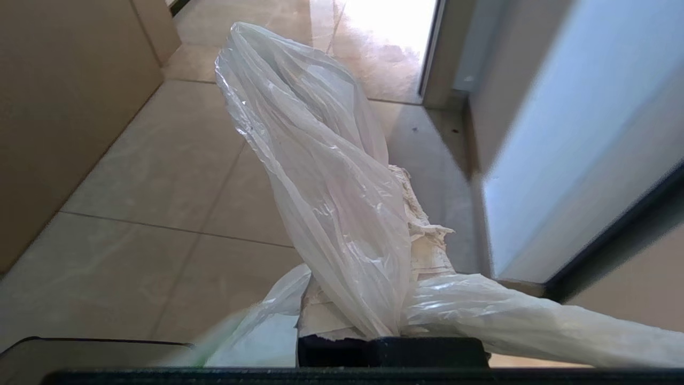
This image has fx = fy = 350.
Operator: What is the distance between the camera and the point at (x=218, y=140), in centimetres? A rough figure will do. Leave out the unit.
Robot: 109
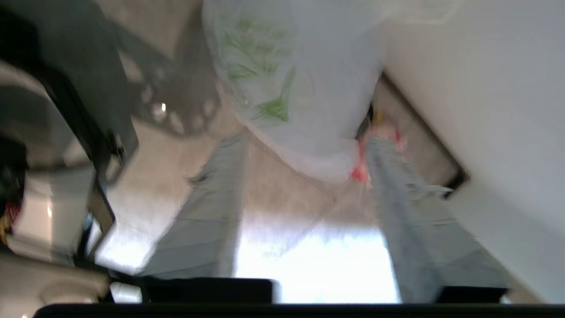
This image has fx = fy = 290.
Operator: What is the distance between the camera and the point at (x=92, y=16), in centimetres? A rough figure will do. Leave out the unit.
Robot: 58
